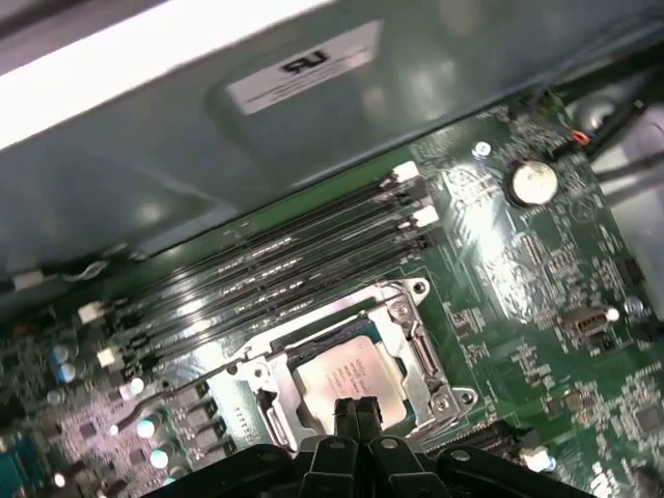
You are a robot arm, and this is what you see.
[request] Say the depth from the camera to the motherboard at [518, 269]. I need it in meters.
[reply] approximately 0.19 meters
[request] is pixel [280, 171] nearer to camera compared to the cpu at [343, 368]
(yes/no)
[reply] yes
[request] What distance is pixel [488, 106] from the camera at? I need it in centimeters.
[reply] approximately 19 centimeters
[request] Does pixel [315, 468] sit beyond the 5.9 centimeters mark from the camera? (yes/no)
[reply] yes
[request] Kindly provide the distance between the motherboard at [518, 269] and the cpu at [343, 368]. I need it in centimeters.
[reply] approximately 9 centimeters
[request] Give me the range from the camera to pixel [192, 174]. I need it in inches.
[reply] approximately 5 inches
